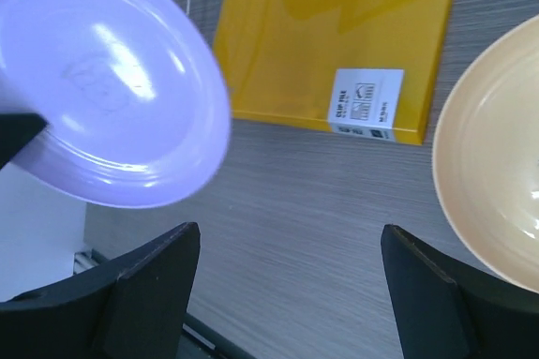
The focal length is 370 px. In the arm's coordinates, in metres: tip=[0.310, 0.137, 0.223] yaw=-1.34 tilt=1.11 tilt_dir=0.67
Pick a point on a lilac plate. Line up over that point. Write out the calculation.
Lilac plate: at (97, 52)
Where the gripper would land: (450, 219)
Gap right in the picture ≈ -0.162 m
Gap up in the picture ≈ 0.113 m
Picture right, in the arm's axes = (cos(yaw), sin(yaw)) = (cos(-1.34), sin(-1.34)) = (0.229, -0.973)
Picture up, in the arm's axes = (-sin(yaw), cos(yaw)) = (0.973, 0.229)
Move = gap right × picture right + gap up × picture up = -0.162 × (0.229, -0.973) + 0.113 × (0.973, 0.229) = (0.073, 0.184) m
Target = tip + move = (0.310, 0.137) + (0.073, 0.184) = (0.383, 0.321) m
Distance to move = √(0.073² + 0.184²) = 0.198 m
Lined up before moving (within 0.02 m)? 0.198 ≥ 0.02, so no
